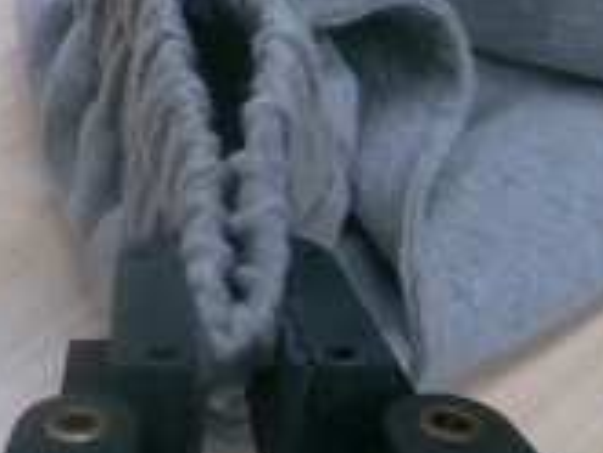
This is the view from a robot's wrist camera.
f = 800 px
Say the depth of the ribbed waistband at <228, 195>.
About 103 mm

Please report the distance between the lens and the surface at <517, 264>.
About 181 mm

What's the distance between the ribbed waistband at <228, 195> and the surface at <517, 264>?
About 96 mm

Would you say the surface at <305, 429> lies more than 40 mm from where the camera is?
Yep

